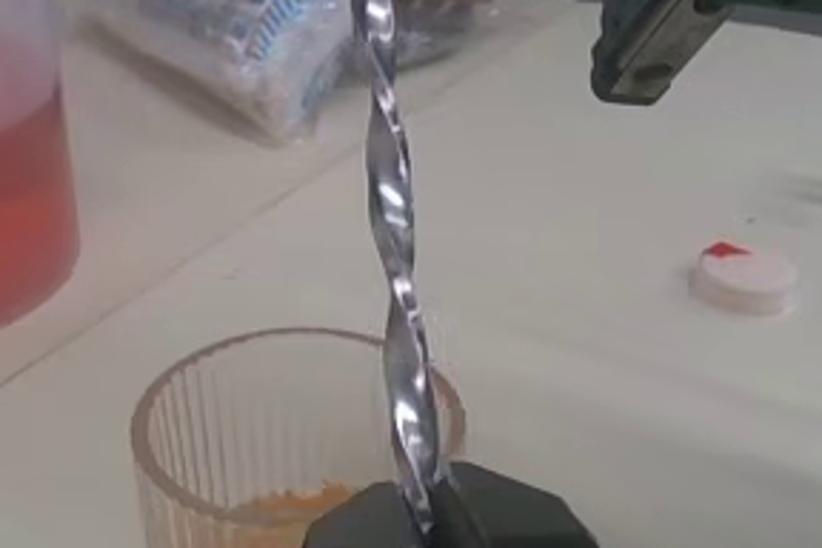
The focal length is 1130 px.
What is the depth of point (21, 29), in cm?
40.3
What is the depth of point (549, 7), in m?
0.716
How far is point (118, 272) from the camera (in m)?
0.466
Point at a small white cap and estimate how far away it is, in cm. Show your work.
Position in the image: (743, 278)
Edge pixels: (692, 267), (792, 293)
Size in the image = √((792 - 692)² + (293 - 267)²) = 103 px
Actual size ≈ 3.8 cm
Depth = focal length × actual size / size in the image = 1130 × 3.8 / 103 = 41.7 cm
